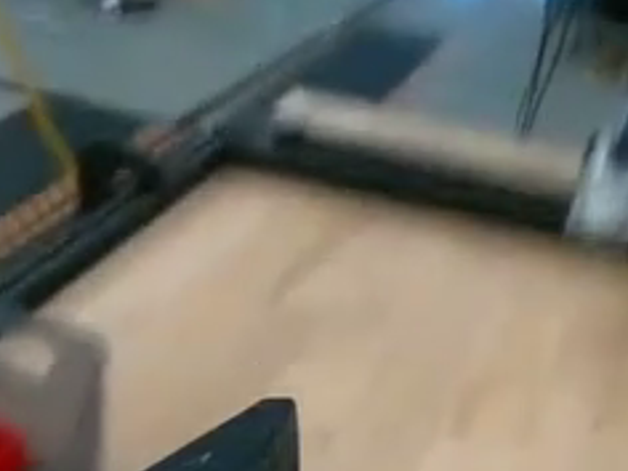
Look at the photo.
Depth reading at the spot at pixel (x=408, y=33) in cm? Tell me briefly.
396.0 centimeters, roughly.
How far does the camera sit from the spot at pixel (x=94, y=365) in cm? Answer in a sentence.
It's 37.6 centimeters away.
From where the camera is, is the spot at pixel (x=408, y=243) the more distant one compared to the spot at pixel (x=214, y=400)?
yep
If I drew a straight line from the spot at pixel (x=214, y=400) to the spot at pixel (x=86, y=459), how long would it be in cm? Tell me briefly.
~10.0 centimeters
